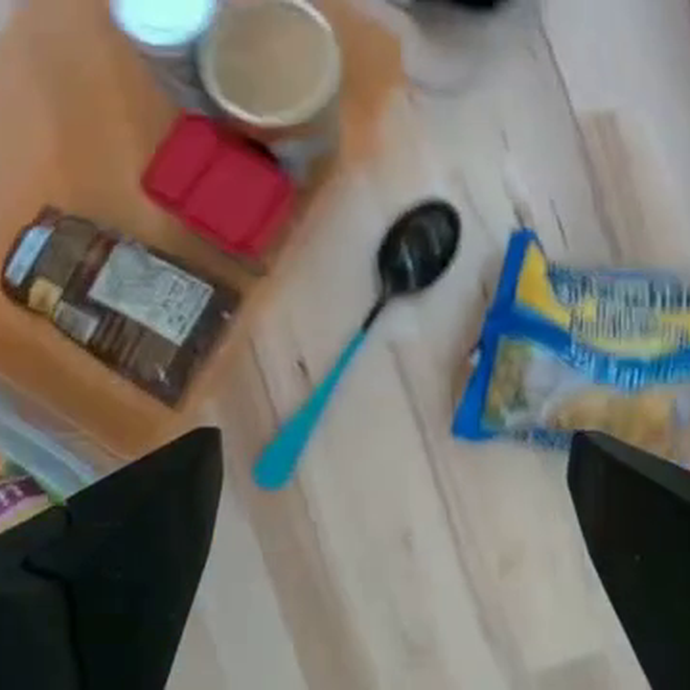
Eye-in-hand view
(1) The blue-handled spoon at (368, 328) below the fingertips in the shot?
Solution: No.
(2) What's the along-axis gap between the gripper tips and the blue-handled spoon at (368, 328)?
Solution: The forward distance from the fingertips along the gripper's axis to the blue-handled spoon at (368, 328) is 255 mm.
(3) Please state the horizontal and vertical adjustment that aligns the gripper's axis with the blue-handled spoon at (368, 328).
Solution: The alignment correction needed for the blue-handled spoon at (368, 328) in the gripper's frame is 6 mm right and 65 mm down.
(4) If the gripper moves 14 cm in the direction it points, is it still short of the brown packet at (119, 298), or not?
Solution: Yes.
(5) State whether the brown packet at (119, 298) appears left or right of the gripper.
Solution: In this image, the brown packet at (119, 298) sits on the gripper's left.
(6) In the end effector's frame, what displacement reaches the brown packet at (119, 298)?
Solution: The hand-frame displacement from the fingertips to the brown packet at (119, 298) is 140 mm left, 46 mm down and 257 mm forward.
